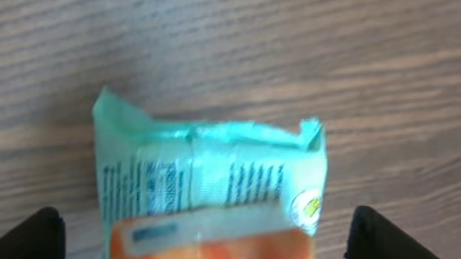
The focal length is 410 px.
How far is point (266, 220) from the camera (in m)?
0.11
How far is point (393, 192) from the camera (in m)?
0.26
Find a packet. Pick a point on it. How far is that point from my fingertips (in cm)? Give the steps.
Where the fingertips would meet: pixel (194, 229), depth ≈ 9.5 cm
Packet: pixel (210, 197), depth ≈ 12.4 cm
Ahead = object depth − fingertip depth = 12.4 − 9.5 = 2.9 cm
Right of the fingertips ≈ 0.5 cm
Down from the fingertips ≈ 0.1 cm
Distance = √(ahead² + right² + down²) = √(2.9² + 0.5² + 0.1²) = 2.9 cm
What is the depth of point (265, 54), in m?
0.24
